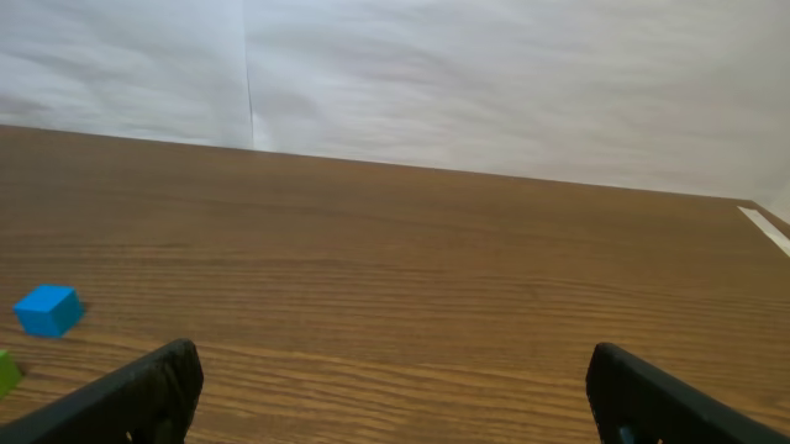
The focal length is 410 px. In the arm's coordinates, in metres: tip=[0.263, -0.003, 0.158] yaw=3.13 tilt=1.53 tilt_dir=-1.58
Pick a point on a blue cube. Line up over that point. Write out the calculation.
Blue cube: pixel (47, 310)
Spot straight below the gripper: below the picture
Error right in the picture ≈ -0.243 m
Error up in the picture ≈ 0.142 m
Picture right, in the arm's axes = (cos(yaw), sin(yaw)) = (cos(3.13), sin(3.13)) = (-1.000, 0.012)
Picture up, in the arm's axes = (-sin(yaw), cos(yaw)) = (-0.012, -1.000)
Move = error right × picture right + error up × picture up = -0.243 × (-1.000, 0.012) + 0.142 × (-0.012, -1.000) = (0.241, -0.145) m
Goal = tip + move = (0.263, -0.003) + (0.241, -0.145) = (0.504, -0.148) m
Length of the move = √(0.241² + (-0.145)²) = 0.281 m
Already lined up (within 0.02 m)? 0.281 ≥ 0.02, so no
